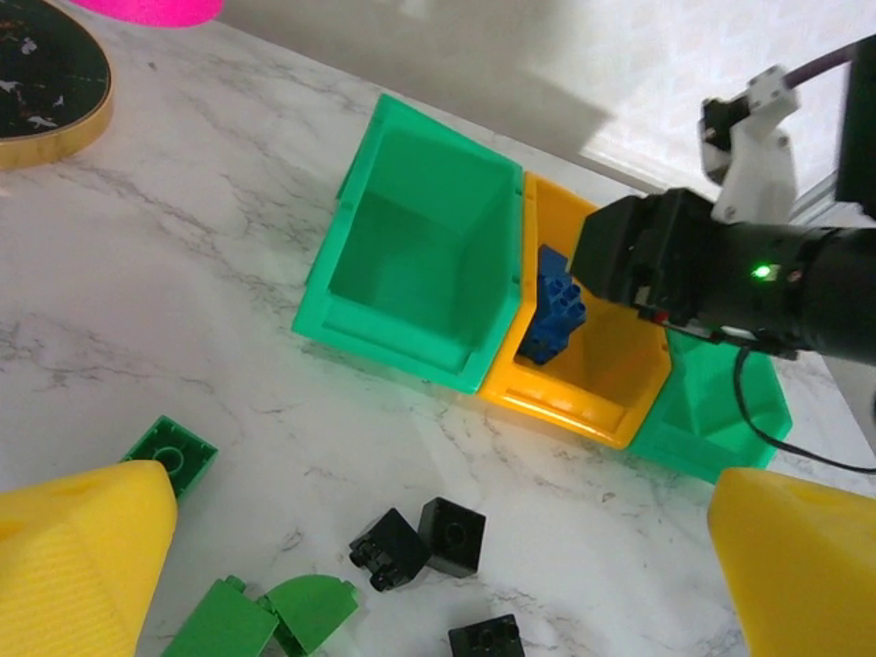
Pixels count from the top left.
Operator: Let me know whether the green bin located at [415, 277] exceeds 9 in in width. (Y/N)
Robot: N
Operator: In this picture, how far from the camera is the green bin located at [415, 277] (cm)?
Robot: It's roughly 41 cm from the lens.
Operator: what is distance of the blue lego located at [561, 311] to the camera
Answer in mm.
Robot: Somewhere near 378 mm.
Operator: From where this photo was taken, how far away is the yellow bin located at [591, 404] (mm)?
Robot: It's 359 mm away.
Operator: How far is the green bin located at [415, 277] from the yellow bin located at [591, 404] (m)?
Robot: My estimate is 0.16 m.
